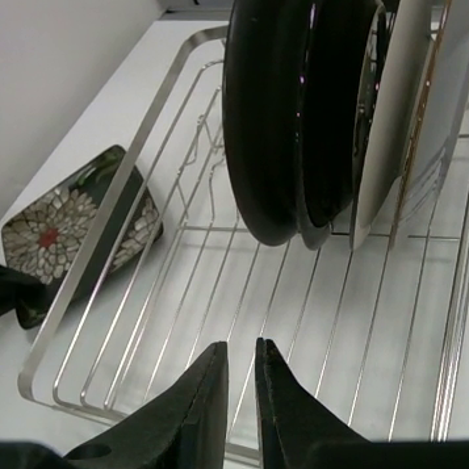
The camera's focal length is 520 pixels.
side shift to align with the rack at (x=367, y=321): 9.1 cm to the right
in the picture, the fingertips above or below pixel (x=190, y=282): below
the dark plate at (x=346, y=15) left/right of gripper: right
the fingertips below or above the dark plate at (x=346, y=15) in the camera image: below
